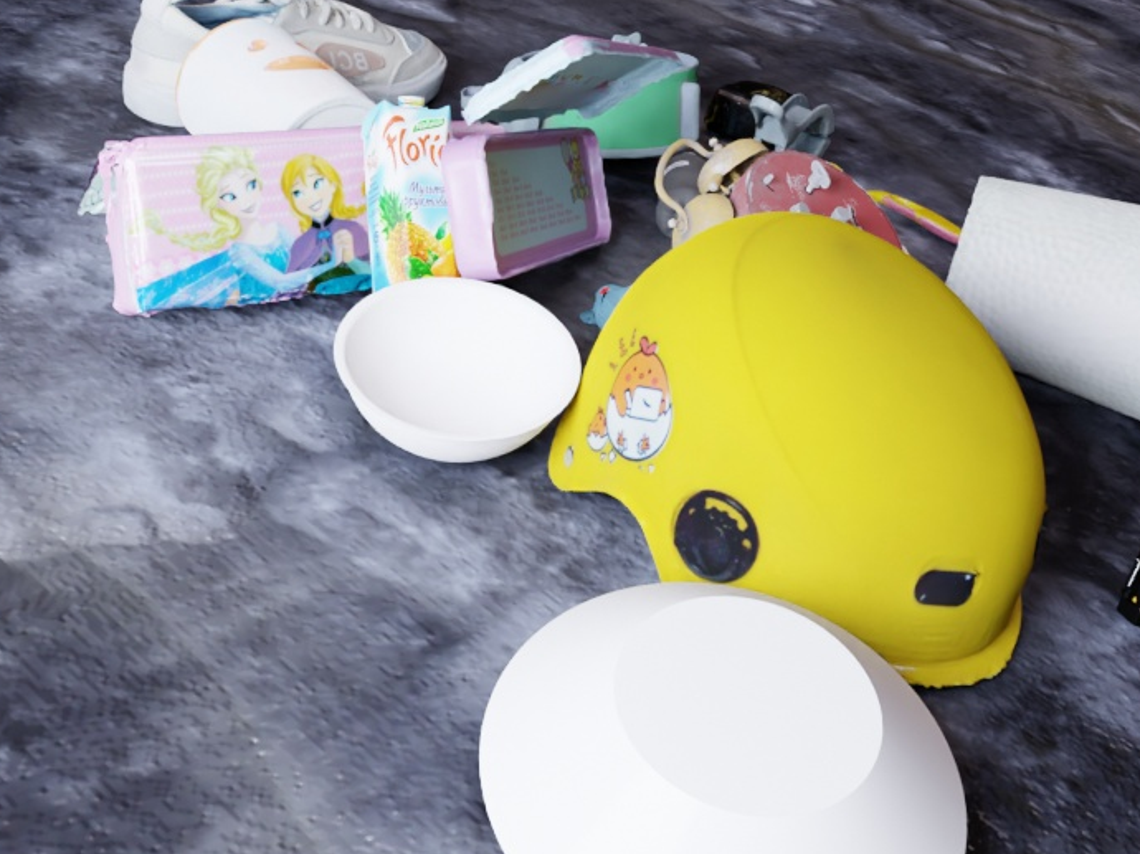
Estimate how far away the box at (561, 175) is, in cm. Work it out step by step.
Endpoints: (603, 37), (482, 280)
Real size ≈ 14.7 cm
Size in the image = sqrt((603 - 482)^2 + (280 - 37)^2) = 271 px
Focal length ≈ 1520 px
Distance = focal length * real size / size in the image = 1520 * 14.7 / 271 = 82.5 cm
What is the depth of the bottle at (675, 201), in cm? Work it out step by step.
Endpoints: (690, 140), (672, 243)
Real size ≈ 6.9 cm
Size in the image = sqrt((690 - 672)^2 + (243 - 140)^2) = 105 px
Distance = focal length * real size / size in the image = 1520 * 6.9 / 105 = 99.9 cm
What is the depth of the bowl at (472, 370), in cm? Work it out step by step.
Endpoints: (334, 365), (581, 365)
Real size ≈ 11.3 cm
Size in the image = 581 - 334 = 247 px
Distance = focal length * real size / size in the image = 1520 * 11.3 / 247 = 69.5 cm
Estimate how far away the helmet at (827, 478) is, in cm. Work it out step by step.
Endpoints: (588, 352), (1039, 541)
Real size ≈ 22.1 cm
Size in the image = sqrt((1039 - 588)^2 + (541 - 352)^2) = 489 px
Distance = focal length * real size / size in the image = 1520 * 22.1 / 489 = 68.7 cm
